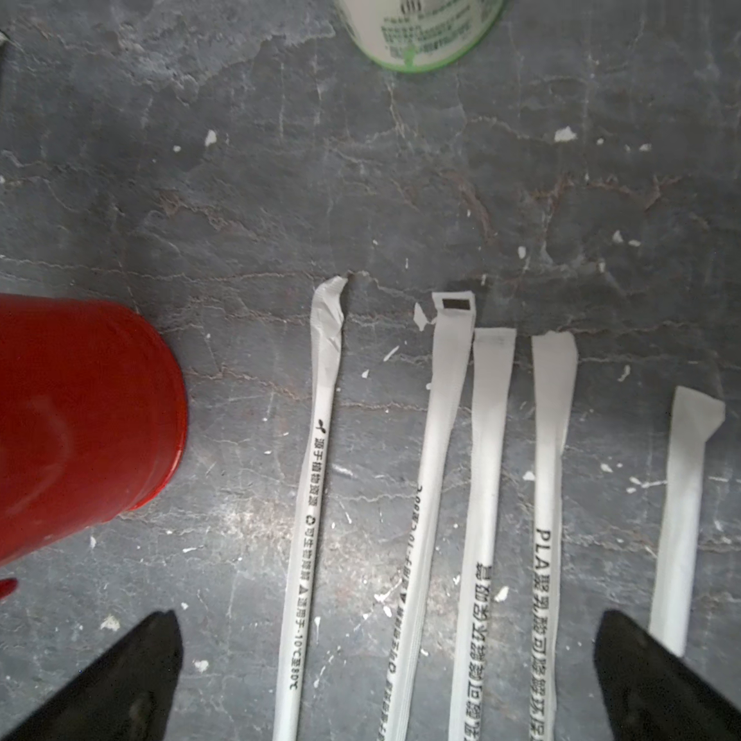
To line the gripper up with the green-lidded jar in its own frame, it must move 11.9cm up.
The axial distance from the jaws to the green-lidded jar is 10.5cm.
